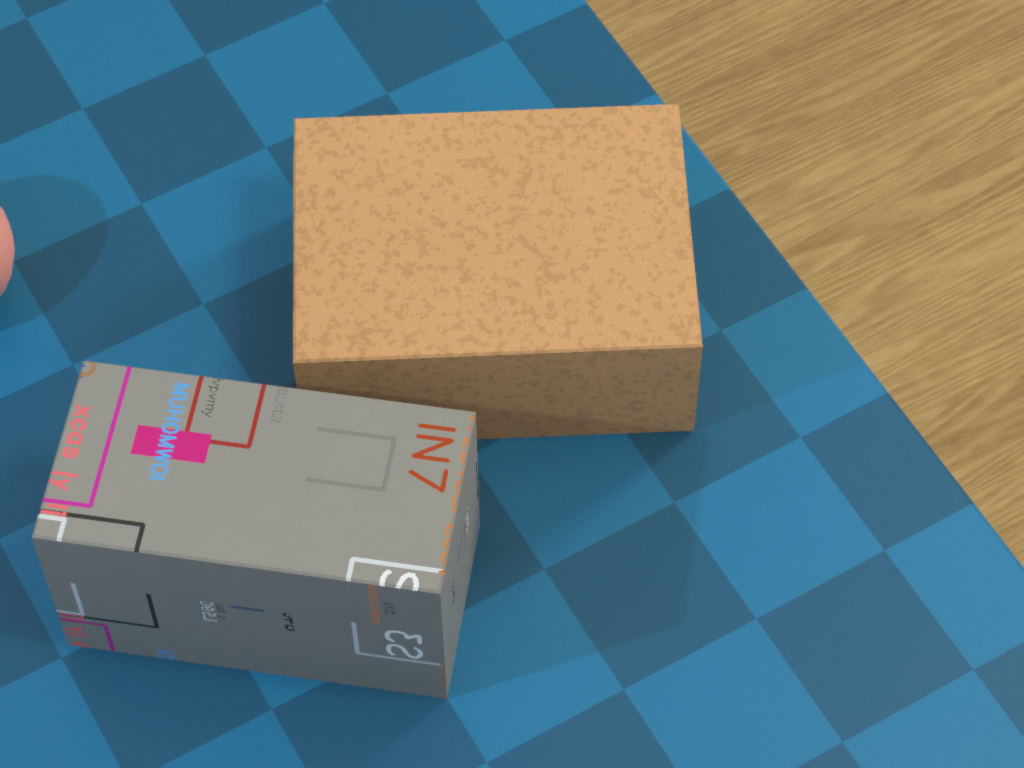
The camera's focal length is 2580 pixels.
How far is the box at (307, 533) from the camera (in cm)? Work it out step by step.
Physical size ≈ 14.1 cm
Endpoints: (44, 496), (473, 557)
Size in the image = √((473 − 44)² + (557 − 496)²) = 433 px
Depth = focal length × physical size ÷ size in the image = 2580 × 14.1 ÷ 433 = 84.0 cm
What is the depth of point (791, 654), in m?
0.837
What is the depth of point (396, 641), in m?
0.799
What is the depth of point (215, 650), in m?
0.826
